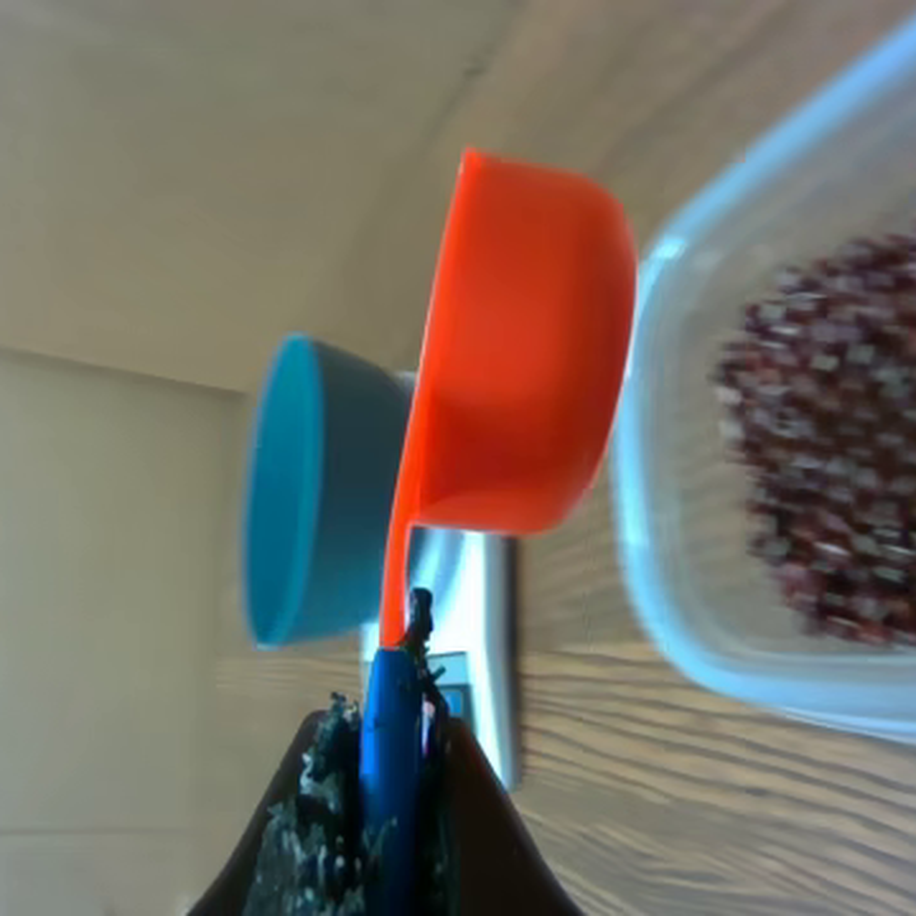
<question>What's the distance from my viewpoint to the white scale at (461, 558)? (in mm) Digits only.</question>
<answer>405</answer>
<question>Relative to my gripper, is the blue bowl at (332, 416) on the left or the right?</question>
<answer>left</answer>
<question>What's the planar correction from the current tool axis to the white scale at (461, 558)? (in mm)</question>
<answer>right 22, then down 143</answer>
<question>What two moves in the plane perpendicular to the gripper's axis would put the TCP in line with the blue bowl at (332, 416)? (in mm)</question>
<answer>left 39, then down 69</answer>
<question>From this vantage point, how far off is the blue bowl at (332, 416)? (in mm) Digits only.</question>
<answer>377</answer>
